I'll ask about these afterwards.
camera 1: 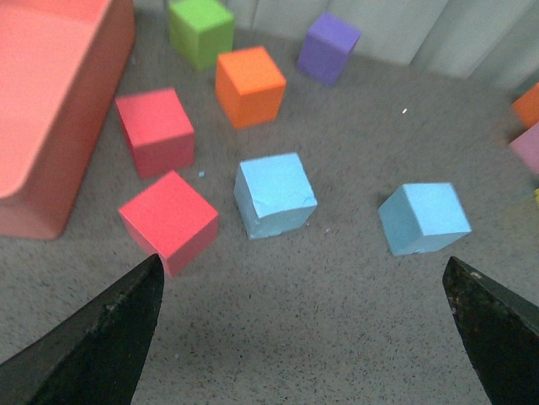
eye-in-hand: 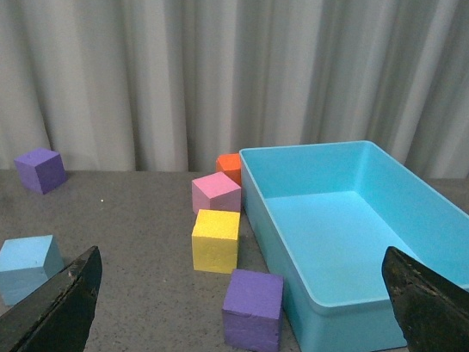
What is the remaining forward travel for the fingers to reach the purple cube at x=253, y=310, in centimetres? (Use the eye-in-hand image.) 15.6
